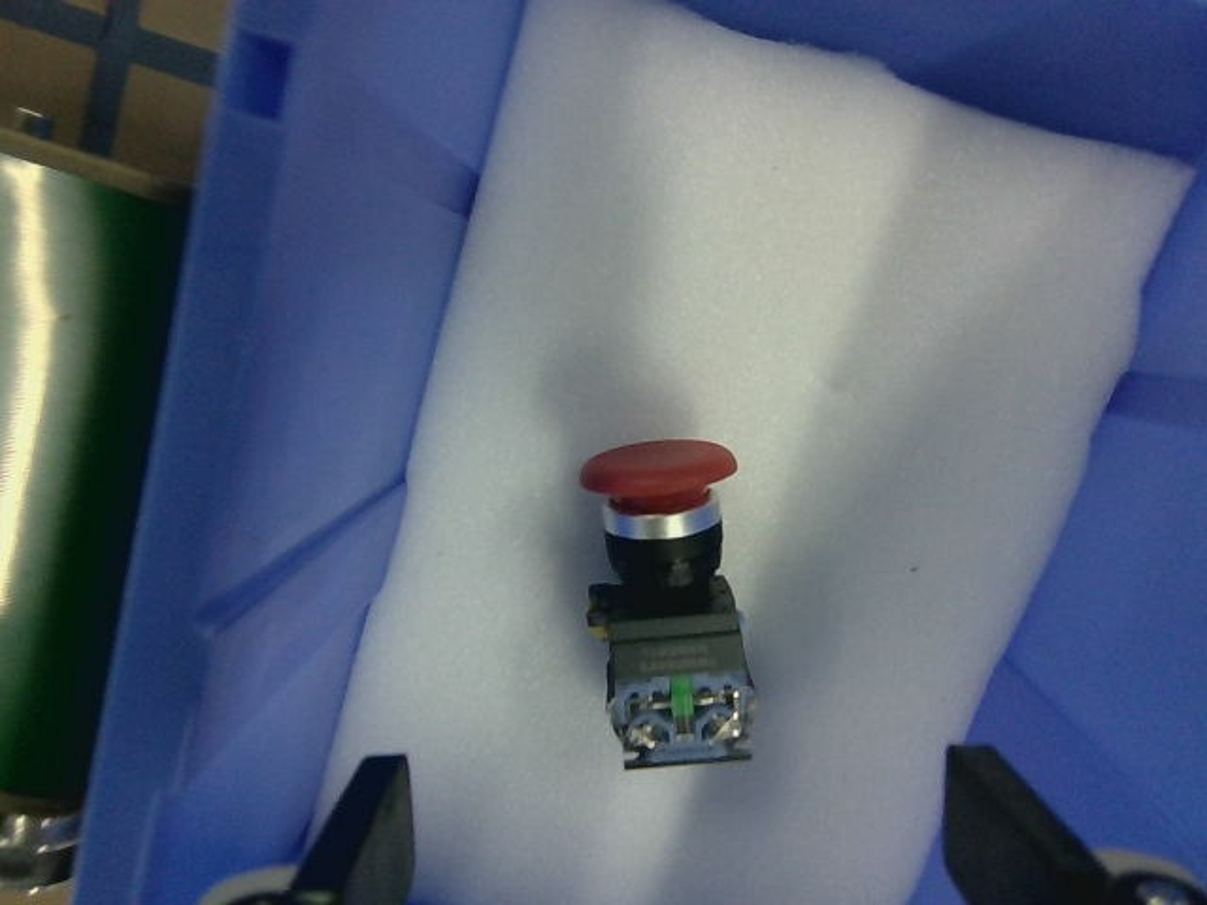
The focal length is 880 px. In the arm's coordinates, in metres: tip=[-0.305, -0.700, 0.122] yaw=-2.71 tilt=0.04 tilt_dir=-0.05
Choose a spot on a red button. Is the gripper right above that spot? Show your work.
Red button: pixel (661, 476)
Where the gripper would land: (664, 672)
Error right in the picture ≈ 0.000 m
Error up in the picture ≈ 0.048 m
Picture right, in the arm's axes = (cos(yaw), sin(yaw)) = (cos(-2.71), sin(-2.71)) = (-0.908, -0.418)
Picture up, in the arm's axes = (-sin(yaw), cos(yaw)) = (0.418, -0.908)
Move = error right × picture right + error up × picture up = 0.000 × (-0.908, -0.418) + 0.048 × (0.418, -0.908) = (0.020, -0.044) m
Goal = tip + move = (-0.305, -0.700) + (0.020, -0.044) = (-0.285, -0.744) m
Length of the move = √(0.020² + (-0.044)²) = 0.048 m
Lined up (within 0.02 m)? 0.048 ≥ 0.02, so no
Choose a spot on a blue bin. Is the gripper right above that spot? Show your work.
Blue bin: pixel (353, 112)
Where the gripper would land: (664, 672)
Error right in the picture ≈ -0.050 m
Error up in the picture ≈ 0.114 m
Picture right, in the arm's axes = (cos(yaw), sin(yaw)) = (cos(-2.71), sin(-2.71)) = (-0.908, -0.418)
Picture up, in the arm's axes = (-sin(yaw), cos(yaw)) = (0.418, -0.908)
Move = error right × picture right + error up × picture up = -0.050 × (-0.908, -0.418) + 0.114 × (0.418, -0.908) = (0.093, -0.083) m
Goal = tip + move = (-0.305, -0.700) + (0.093, -0.083) = (-0.212, -0.783) m
Length of the move = √(0.093² + (-0.083)²) = 0.125 m
Lined up (within 0.02 m)? 0.125 ≥ 0.02, so no
